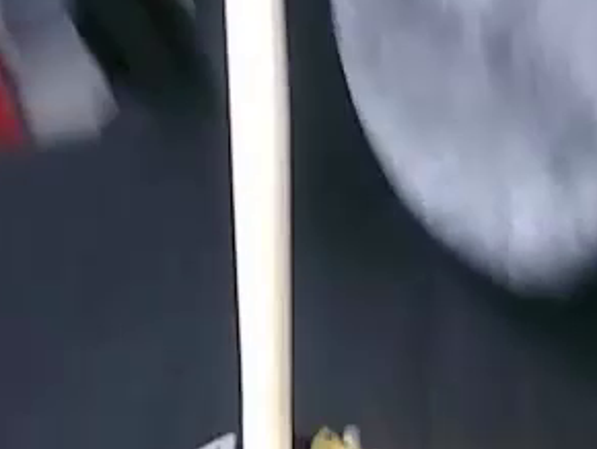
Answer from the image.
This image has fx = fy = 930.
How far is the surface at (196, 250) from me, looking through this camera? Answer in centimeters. 39.9cm from the camera.
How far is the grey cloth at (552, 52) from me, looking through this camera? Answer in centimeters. 27.3cm from the camera.
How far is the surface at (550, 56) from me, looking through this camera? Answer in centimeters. 27.4cm from the camera.
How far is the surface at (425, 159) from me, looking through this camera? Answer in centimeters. 32.4cm from the camera.
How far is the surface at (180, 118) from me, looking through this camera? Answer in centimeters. 45.3cm from the camera.
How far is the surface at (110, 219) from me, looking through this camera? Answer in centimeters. 42.5cm from the camera.
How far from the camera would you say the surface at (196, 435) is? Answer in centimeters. It's 34.0cm away.
